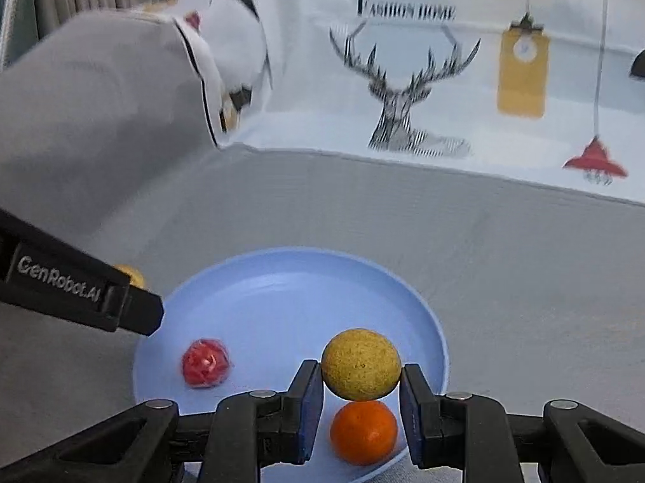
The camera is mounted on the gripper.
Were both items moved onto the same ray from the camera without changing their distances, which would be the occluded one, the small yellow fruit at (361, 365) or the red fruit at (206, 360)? The red fruit.
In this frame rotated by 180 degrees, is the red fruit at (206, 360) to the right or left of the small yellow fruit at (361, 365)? Right.
